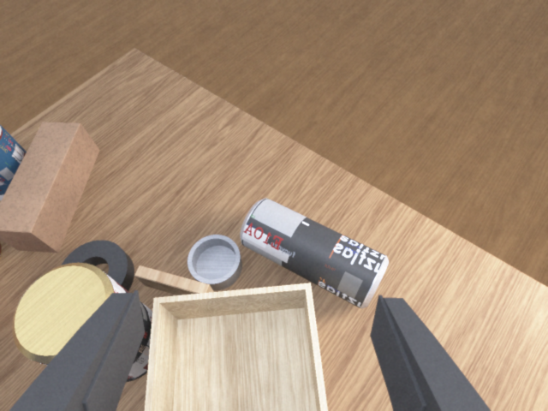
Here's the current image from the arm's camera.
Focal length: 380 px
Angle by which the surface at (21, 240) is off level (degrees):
90
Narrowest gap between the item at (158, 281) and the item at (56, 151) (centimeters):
10.7
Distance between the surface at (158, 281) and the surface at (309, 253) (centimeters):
14.1
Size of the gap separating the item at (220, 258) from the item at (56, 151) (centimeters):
14.7
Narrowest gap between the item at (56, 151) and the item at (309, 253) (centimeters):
19.7
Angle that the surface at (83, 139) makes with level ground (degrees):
90
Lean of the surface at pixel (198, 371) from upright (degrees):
90
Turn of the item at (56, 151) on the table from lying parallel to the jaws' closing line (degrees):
86
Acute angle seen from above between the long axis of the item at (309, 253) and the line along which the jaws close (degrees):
30
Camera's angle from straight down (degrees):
31
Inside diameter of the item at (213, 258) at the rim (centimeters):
4.3
